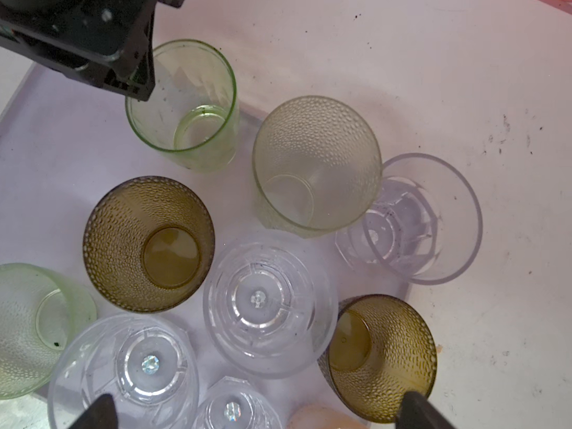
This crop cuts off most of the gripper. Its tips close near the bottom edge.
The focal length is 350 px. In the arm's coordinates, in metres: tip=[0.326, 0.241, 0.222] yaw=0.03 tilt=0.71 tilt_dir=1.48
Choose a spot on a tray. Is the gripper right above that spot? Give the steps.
Tray: at (62, 148)
Where the gripper would land: (233, 340)
Gap right in the picture ≈ -0.156 m
Gap up in the picture ≈ 0.153 m
Picture right, in the arm's axes = (cos(yaw), sin(yaw)) = (cos(0.03), sin(0.03)) = (1.000, 0.030)
Picture up, in the arm's axes = (-sin(yaw), cos(yaw)) = (-0.030, 1.000)
Move = gap right × picture right + gap up × picture up = -0.156 × (1.000, 0.030) + 0.153 × (-0.030, 1.000) = (-0.161, 0.148) m
Goal = tip + move = (0.326, 0.241) + (-0.161, 0.148) = (0.165, 0.389) m
Distance to move = √((-0.161)² + 0.148²) = 0.219 m
Lined up (within 0.02 m)? 0.219 ≥ 0.02, so no
